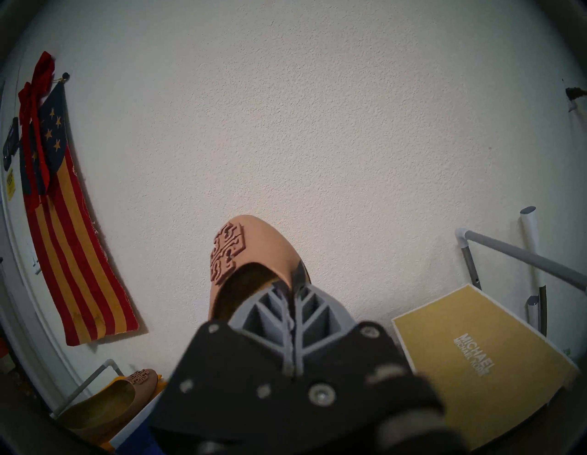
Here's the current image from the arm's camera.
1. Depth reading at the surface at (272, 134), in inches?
15.4 inches
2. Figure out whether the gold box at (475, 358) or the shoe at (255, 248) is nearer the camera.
the shoe
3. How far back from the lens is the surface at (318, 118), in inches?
14.8 inches
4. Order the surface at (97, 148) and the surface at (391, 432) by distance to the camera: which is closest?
the surface at (391, 432)
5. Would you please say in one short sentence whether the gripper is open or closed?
The gripper is closed, with its fingers together.
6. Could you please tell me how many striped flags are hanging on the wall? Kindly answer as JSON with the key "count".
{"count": 1}
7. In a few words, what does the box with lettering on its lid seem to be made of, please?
Cardboard, it seems.
